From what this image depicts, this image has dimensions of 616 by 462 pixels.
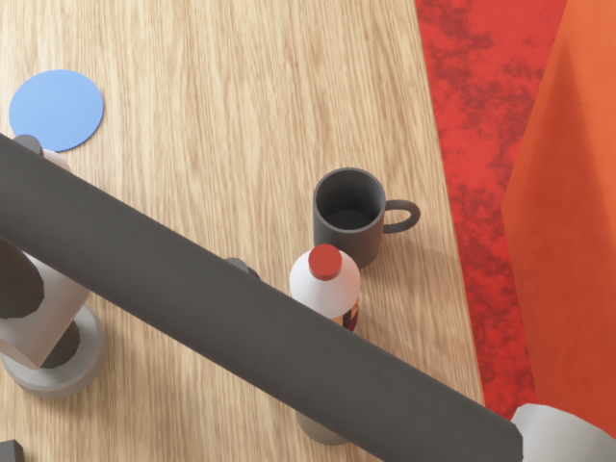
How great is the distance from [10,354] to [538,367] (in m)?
1.067

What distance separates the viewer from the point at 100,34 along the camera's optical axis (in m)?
1.304

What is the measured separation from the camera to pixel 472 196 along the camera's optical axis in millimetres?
2069

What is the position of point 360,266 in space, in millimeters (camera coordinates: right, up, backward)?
(53, -36, -1174)

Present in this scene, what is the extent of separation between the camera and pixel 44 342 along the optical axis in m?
1.012

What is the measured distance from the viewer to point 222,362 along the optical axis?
696mm

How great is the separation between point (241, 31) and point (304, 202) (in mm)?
227

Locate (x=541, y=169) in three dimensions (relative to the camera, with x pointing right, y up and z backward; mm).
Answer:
(349, 91, -1727)

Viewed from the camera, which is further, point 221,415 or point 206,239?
point 206,239

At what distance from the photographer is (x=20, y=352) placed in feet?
3.267

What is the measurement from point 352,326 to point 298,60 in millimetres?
332

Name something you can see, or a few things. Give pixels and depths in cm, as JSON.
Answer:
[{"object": "coaster", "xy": [57, 109], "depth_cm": 126.0}]

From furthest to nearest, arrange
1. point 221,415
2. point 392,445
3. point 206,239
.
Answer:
point 206,239, point 221,415, point 392,445

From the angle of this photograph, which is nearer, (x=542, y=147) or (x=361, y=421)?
(x=361, y=421)

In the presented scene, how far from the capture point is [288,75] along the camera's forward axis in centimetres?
127.8

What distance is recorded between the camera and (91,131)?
4.094ft

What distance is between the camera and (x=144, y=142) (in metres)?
1.246

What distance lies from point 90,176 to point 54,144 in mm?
55
